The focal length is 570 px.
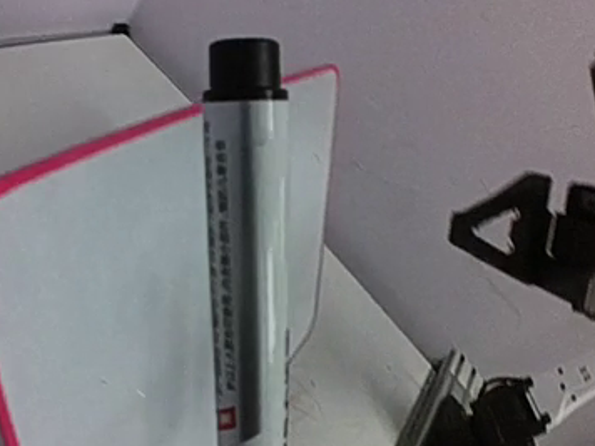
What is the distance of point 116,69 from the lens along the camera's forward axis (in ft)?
2.551

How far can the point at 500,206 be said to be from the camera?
0.989ft

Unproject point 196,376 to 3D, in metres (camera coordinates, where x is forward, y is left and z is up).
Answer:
(0.377, 0.069, -0.106)

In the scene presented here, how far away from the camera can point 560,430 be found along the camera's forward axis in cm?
80.3

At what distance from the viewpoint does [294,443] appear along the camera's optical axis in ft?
1.806

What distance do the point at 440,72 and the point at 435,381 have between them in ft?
1.417

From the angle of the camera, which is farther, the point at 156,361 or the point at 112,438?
the point at 156,361

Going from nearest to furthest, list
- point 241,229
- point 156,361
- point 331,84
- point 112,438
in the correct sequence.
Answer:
point 241,229, point 112,438, point 156,361, point 331,84

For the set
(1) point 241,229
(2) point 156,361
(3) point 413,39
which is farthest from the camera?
(3) point 413,39

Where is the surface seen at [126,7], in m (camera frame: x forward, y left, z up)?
(0.863, 0.275, 0.358)

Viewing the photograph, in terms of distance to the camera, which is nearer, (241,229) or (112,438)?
(241,229)

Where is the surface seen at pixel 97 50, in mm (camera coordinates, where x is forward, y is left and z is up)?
(781, 290, 258)

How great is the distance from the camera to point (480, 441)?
2.005 ft

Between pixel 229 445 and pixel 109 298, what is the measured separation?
0.672 feet

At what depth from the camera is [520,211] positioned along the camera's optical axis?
1.030ft

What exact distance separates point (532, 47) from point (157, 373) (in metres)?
0.600

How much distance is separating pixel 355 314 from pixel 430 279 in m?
0.132

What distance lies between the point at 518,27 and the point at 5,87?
636 millimetres

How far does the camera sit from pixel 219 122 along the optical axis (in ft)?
0.225

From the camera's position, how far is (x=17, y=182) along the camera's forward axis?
0.633 ft

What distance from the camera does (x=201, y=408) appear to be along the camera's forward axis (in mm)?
397

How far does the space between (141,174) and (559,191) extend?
0.601 meters
